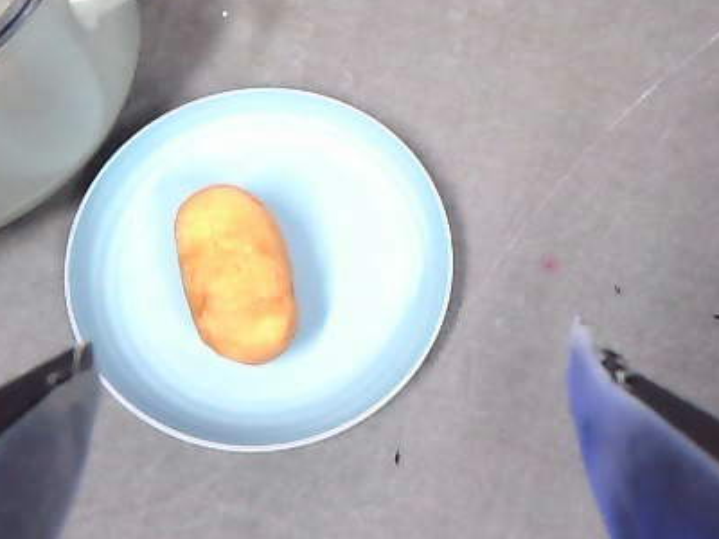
Question for the scene: gripper goes 15 centimeters ahead in its facing direction — is the steamer located at (56, 121) still beyond it?
Yes.

Find the left/right offset of the plate located at (358, 191) relative to the tips of the gripper.
Right: 1.2 centimeters.

lateral delta fingertips to the steamer located at (56, 121)
Left: 13.6 centimeters.

Tell me whether the jaws would still fall short of the plate located at (358, 191) once pushed 52 centimeters along their axis.
No.

